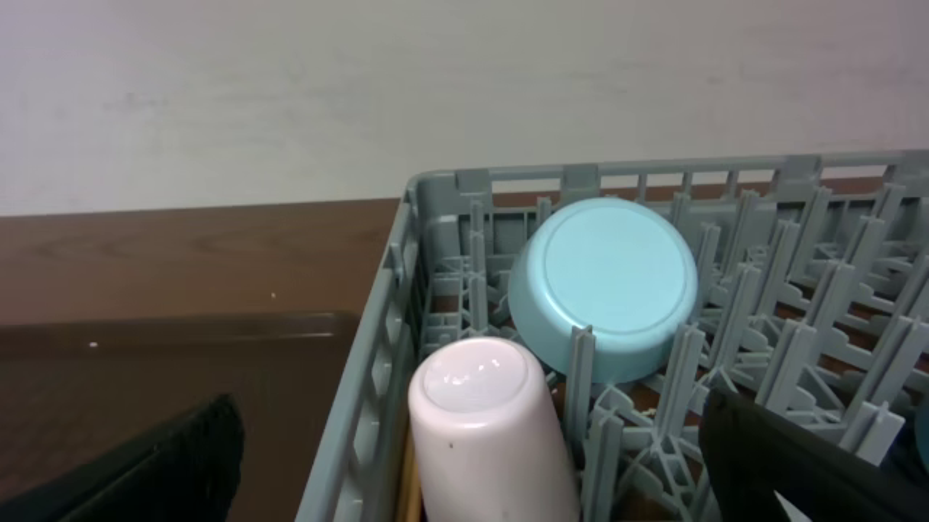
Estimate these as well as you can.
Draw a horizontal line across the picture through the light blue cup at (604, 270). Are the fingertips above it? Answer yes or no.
no
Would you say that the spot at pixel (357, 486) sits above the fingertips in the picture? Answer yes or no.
no
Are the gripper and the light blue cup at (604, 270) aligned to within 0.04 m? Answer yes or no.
no
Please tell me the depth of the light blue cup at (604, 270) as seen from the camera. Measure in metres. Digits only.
0.268
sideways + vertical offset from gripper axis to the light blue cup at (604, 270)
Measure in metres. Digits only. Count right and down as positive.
0.081, 0.046
